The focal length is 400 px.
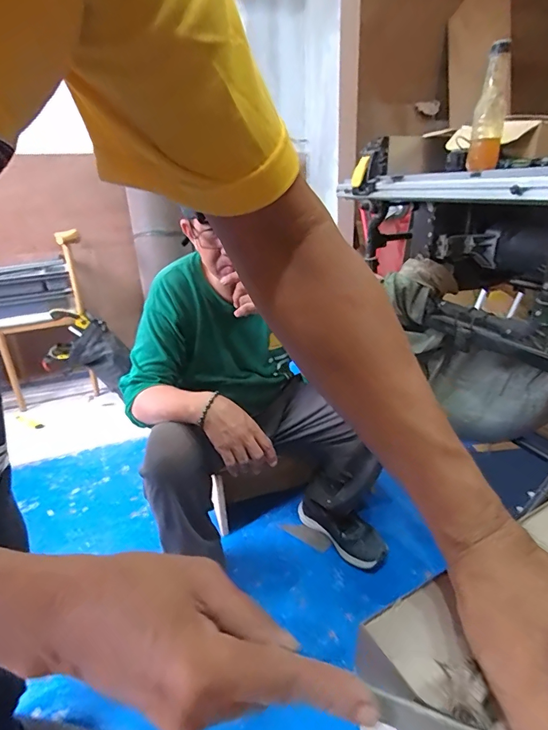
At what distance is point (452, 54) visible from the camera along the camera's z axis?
214.9 cm

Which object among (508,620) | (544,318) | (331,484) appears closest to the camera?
(508,620)

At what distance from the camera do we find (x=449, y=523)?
22.6 cm

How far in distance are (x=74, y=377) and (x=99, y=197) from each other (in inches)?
37.96

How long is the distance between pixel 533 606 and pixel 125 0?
0.324m

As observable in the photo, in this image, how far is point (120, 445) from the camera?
5.041ft

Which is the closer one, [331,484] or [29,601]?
[29,601]

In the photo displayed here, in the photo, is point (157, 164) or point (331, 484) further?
point (331, 484)

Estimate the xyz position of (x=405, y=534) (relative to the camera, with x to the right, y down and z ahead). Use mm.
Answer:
(355, 459, 1086)

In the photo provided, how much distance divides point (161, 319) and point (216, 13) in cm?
68.2

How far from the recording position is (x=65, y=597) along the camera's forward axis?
0.204 m

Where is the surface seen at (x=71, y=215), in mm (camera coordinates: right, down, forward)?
(-1043, -770, 2077)

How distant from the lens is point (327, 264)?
254mm

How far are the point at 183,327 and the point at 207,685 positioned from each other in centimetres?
73.6

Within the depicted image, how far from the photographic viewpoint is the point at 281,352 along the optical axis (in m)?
0.939

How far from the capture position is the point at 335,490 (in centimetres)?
97.8

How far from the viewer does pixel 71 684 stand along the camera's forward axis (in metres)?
0.762

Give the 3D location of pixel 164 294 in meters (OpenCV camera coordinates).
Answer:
(-0.228, -0.146, 0.837)

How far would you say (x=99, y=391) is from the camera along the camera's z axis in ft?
6.353

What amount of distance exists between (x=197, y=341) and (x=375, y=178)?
555 mm

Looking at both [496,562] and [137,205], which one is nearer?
[496,562]

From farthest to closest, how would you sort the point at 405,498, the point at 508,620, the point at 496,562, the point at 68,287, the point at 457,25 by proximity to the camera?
the point at 457,25, the point at 68,287, the point at 405,498, the point at 496,562, the point at 508,620

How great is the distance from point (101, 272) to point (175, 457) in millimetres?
1753
